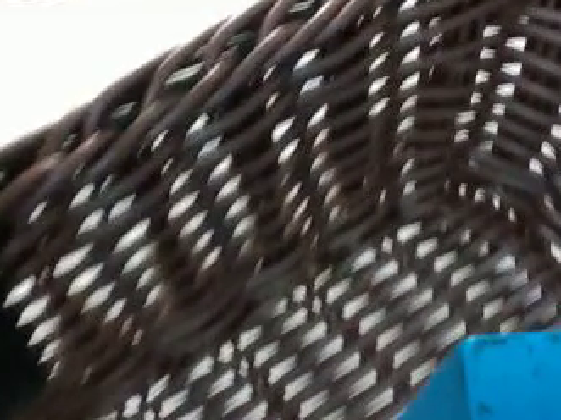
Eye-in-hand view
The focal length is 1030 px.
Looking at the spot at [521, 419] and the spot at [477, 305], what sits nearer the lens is the spot at [521, 419].
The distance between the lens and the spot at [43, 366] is 0.205m.
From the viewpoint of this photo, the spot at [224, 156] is 0.211m away.
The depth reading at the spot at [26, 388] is 0.202m.
